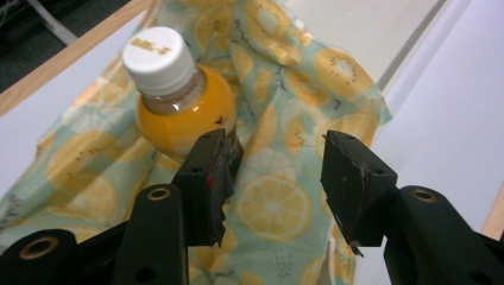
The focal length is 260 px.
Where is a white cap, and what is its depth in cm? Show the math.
Position in the image: (159, 55)
Edges: (142, 31), (176, 91)
Size in pixels = √((176 − 142)² + (91 − 31)²) = 69 px
Real size ≈ 3.3 cm
Depth = focal length × real size / size in pixels = 260 × 3.3 / 69 = 12.4 cm
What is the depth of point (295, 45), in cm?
21.2
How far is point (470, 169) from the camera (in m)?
0.242
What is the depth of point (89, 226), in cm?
16.4
